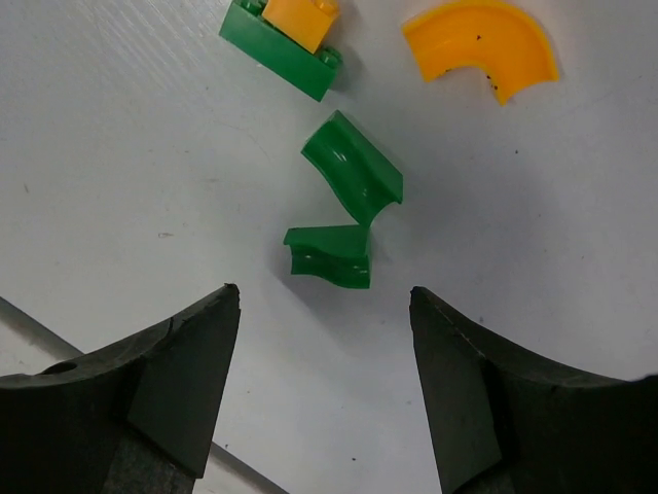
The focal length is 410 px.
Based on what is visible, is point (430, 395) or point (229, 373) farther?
point (229, 373)

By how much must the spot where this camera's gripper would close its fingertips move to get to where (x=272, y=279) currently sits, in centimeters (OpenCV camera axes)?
(-2.2, -0.4, 2.3)

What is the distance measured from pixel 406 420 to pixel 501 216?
0.13 metres

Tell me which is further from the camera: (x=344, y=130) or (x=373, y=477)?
(x=373, y=477)

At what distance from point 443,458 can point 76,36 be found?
0.16 meters

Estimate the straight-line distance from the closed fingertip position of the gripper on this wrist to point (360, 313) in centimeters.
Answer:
3.4

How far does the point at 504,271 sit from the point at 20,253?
212mm

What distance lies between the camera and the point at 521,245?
14.6 centimetres

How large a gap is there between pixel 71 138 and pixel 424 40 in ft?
0.41

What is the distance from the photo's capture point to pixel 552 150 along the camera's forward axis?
125 mm

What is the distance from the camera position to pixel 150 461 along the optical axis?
0.08 metres

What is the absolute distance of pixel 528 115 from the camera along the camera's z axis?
12.0cm

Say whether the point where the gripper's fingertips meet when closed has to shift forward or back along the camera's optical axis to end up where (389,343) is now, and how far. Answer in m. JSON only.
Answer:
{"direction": "forward", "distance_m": 0.036}

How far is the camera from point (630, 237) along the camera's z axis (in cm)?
13.8

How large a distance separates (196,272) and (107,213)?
43 millimetres

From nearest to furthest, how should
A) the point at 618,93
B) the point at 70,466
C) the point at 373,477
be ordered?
the point at 70,466
the point at 618,93
the point at 373,477

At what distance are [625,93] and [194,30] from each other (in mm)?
125

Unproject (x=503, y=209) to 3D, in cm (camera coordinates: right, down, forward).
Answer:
(5.7, -1.2, 13.9)

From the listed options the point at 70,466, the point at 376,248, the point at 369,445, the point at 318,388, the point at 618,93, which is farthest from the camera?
the point at 369,445

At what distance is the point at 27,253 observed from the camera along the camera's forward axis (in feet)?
0.60

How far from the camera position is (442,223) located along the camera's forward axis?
14.5 cm

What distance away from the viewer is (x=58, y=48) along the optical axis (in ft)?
0.42

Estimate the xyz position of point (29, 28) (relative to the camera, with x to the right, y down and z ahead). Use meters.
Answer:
(-0.096, -0.067, 0.124)

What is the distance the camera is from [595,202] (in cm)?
13.3

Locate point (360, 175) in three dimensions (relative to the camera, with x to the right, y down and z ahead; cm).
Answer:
(0.7, -2.2, 12.6)

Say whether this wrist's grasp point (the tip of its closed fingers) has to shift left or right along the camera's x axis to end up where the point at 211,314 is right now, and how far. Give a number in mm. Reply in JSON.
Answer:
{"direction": "left", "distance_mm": 32}

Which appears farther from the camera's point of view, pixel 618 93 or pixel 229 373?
pixel 229 373
